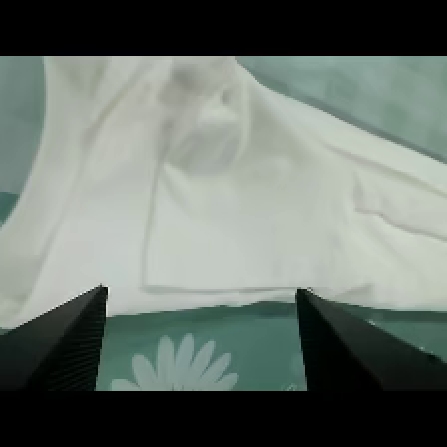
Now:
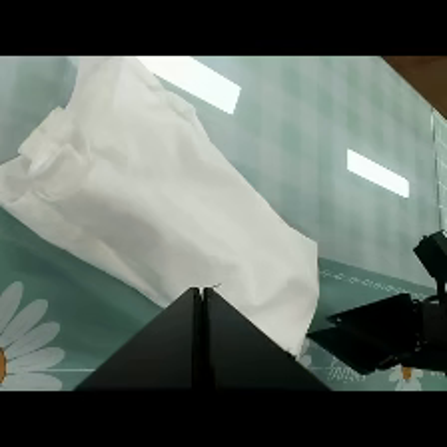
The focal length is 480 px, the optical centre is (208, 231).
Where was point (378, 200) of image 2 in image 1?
out of view
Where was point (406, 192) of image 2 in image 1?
out of view
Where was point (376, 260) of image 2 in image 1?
out of view
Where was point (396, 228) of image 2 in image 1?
out of view
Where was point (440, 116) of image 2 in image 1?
out of view
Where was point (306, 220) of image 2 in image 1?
out of view
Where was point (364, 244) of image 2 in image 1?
out of view
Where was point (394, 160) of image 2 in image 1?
out of view
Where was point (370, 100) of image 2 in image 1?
out of view
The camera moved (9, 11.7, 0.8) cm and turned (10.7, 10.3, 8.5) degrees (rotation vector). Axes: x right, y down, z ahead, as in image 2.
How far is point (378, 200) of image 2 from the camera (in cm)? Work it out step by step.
Same point in image 1: out of view, so can't triangulate
Depth ≈ 72.7 cm
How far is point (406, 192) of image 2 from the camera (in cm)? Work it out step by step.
Same point in image 1: out of view, so can't triangulate
Depth ≈ 80.3 cm
